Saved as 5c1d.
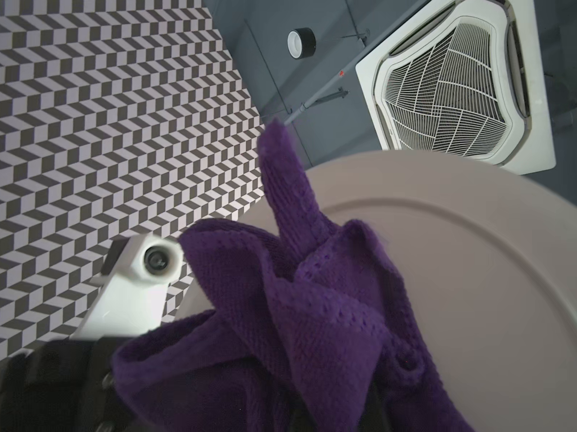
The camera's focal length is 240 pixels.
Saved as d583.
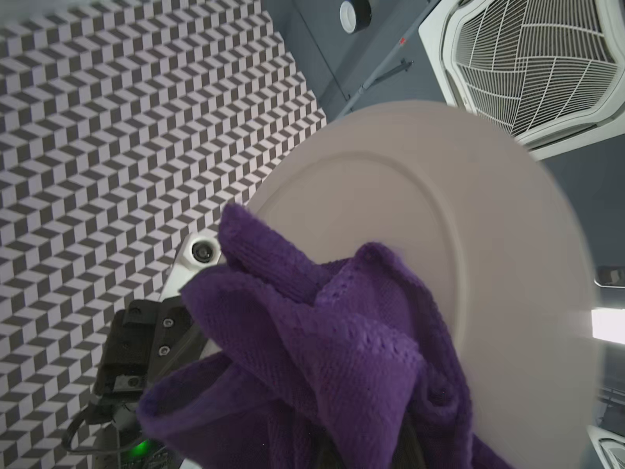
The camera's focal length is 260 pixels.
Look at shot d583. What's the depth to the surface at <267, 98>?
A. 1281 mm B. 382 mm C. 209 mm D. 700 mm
D
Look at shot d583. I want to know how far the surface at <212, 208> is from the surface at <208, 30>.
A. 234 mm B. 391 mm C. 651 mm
B
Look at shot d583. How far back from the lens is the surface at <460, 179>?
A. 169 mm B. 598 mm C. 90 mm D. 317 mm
C
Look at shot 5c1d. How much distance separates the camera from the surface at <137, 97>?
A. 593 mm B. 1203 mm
A
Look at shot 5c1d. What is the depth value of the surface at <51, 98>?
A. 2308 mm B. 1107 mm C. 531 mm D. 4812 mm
C
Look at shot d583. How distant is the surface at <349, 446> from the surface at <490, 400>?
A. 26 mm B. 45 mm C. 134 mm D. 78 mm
B
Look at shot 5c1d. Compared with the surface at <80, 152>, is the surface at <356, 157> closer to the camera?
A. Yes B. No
A
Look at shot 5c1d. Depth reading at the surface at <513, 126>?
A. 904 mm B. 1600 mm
A
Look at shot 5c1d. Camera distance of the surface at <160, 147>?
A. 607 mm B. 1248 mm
A
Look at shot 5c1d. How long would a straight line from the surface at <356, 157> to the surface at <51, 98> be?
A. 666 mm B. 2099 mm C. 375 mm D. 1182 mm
A
